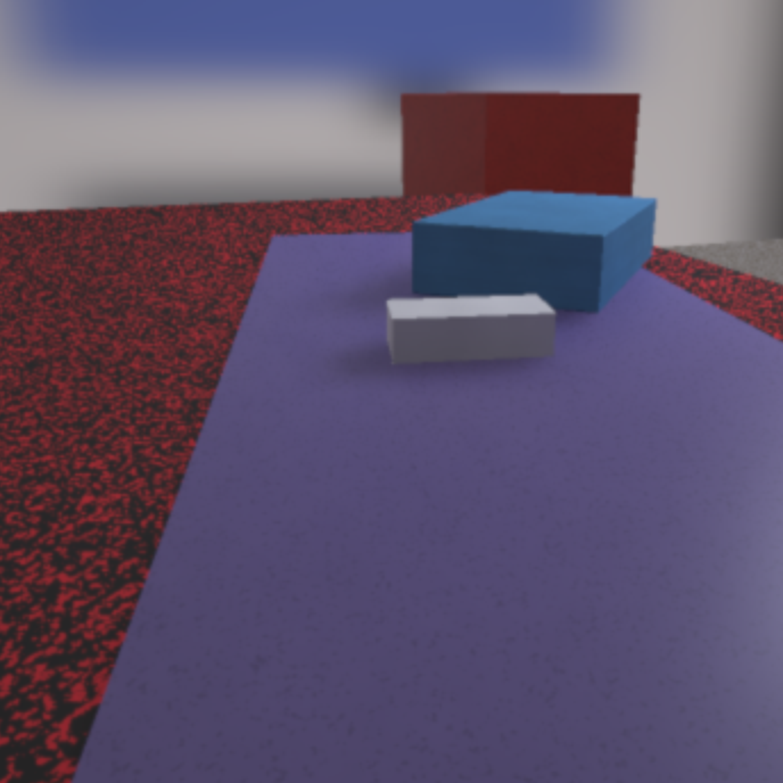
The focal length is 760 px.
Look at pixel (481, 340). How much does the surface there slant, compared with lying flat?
90°
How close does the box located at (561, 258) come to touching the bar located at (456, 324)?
49 mm
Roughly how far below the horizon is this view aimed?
21°
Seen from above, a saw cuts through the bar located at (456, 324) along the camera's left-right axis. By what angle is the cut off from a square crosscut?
86°
